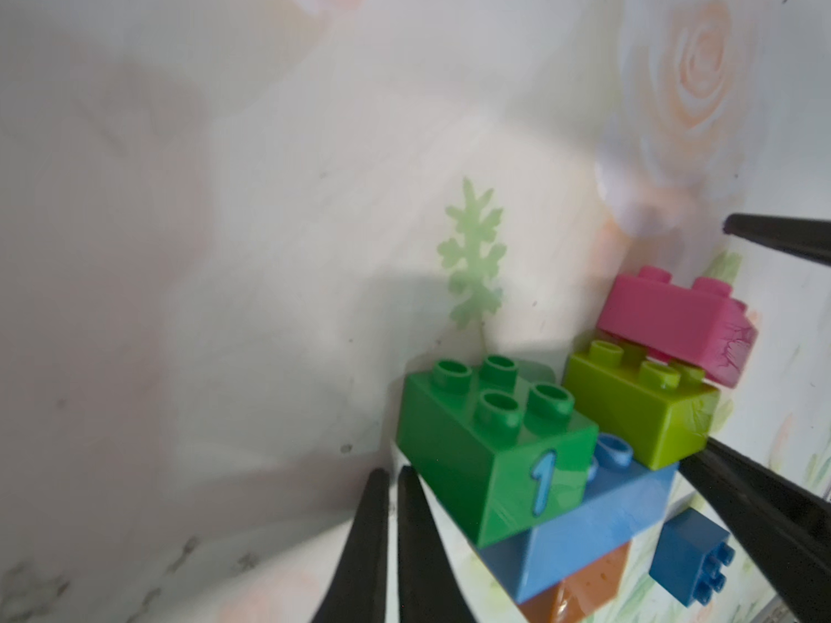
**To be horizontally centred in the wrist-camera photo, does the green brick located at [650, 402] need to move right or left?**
left

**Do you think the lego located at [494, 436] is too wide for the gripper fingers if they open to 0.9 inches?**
yep

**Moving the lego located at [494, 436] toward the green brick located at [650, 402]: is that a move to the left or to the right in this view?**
right

